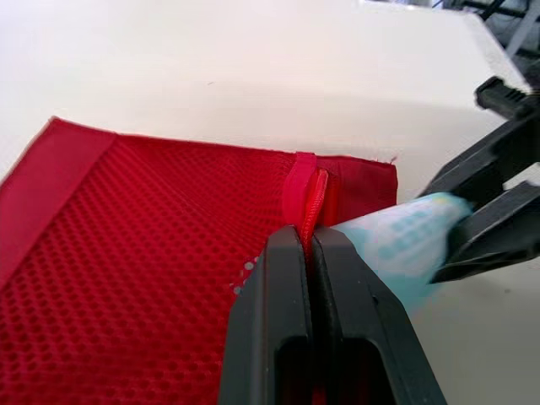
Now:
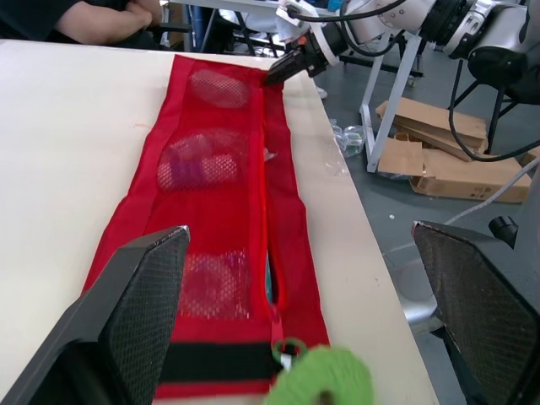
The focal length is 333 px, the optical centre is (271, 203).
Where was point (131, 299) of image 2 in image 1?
on the gripper
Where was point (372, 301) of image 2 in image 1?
out of view
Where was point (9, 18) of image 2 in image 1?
out of view
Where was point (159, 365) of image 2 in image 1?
on the gripper
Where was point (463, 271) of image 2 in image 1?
on the gripper
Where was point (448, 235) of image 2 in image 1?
on the gripper
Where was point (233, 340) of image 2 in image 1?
out of view
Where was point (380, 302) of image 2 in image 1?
out of view
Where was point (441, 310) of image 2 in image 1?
on the gripper
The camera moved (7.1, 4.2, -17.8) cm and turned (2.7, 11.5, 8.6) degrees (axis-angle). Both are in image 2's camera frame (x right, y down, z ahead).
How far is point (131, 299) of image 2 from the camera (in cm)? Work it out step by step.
In image 1: it moves with the camera, so can't triangulate
Depth ~ 6.4 cm
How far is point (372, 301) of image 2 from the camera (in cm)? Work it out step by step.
In image 1: out of view, so can't triangulate
Depth ~ 27.0 cm
